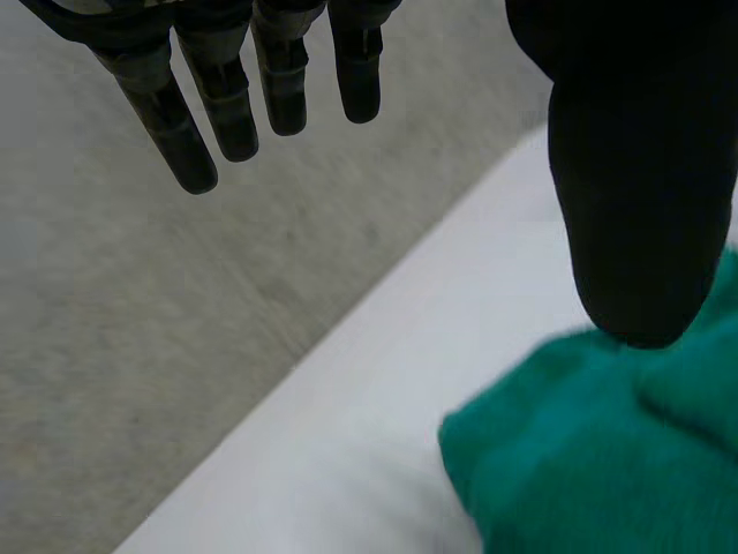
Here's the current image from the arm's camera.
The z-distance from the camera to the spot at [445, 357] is 44.7 cm.
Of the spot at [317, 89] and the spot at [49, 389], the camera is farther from the spot at [317, 89].
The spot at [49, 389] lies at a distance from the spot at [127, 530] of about 19.7 cm.
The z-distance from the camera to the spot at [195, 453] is 58.9 cm.
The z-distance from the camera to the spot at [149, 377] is 56.2 cm.
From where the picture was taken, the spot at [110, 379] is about 54.0 cm away.
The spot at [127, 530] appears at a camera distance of 54.6 cm.
